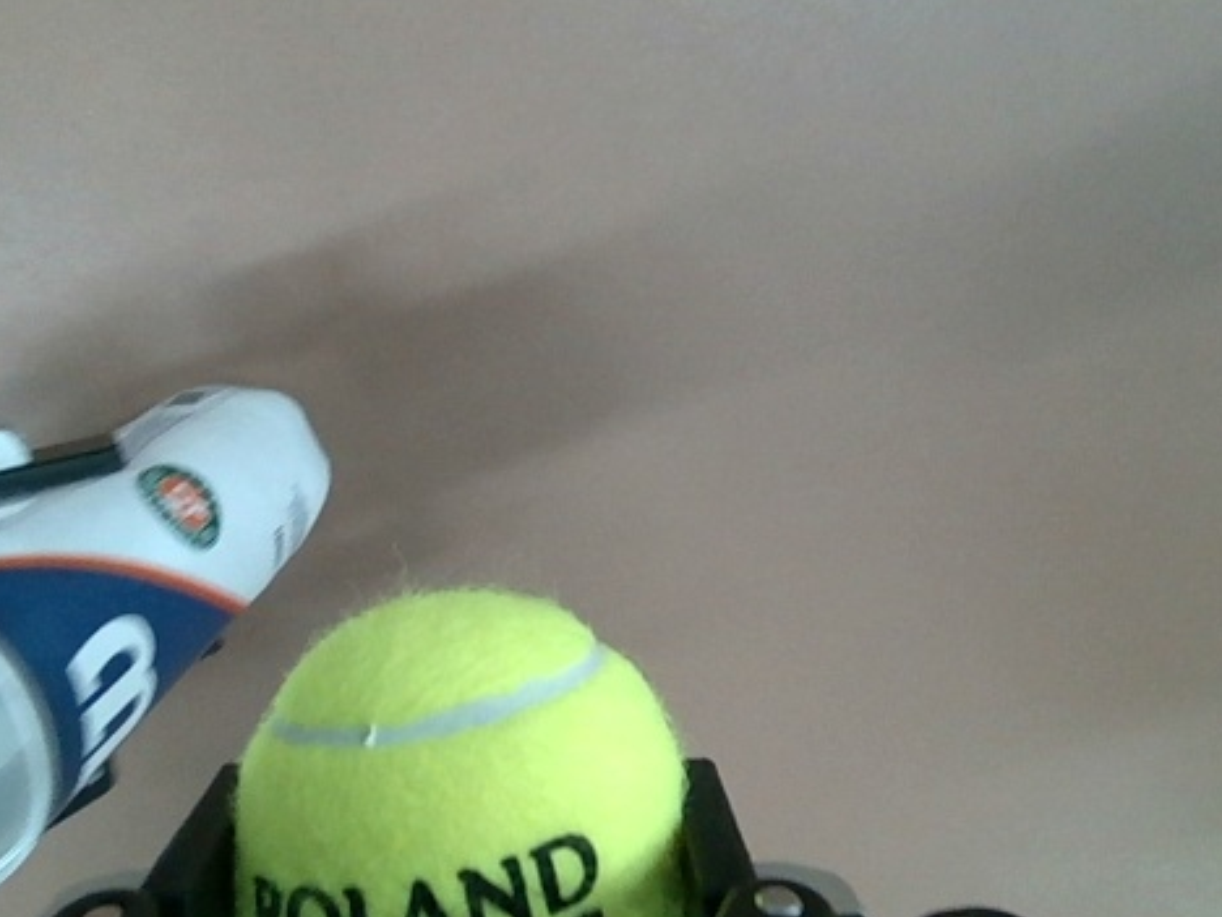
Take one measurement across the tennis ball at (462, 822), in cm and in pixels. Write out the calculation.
True span: about 5.6 cm
Opposite edges: (236, 822), (677, 822)
Span in the image = 677 - 236 = 441 px
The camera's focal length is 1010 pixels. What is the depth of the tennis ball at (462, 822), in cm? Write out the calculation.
Depth = focal length * true span / span in the image = 1010 * 5.6 / 441 = 12.8 cm
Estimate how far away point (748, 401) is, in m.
0.43
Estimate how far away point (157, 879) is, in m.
0.12
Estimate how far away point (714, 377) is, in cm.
42.9
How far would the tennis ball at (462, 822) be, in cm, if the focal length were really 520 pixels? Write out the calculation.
Depth = focal length * true span / span in the image = 520 * 5.6 / 441 = 6.6 cm
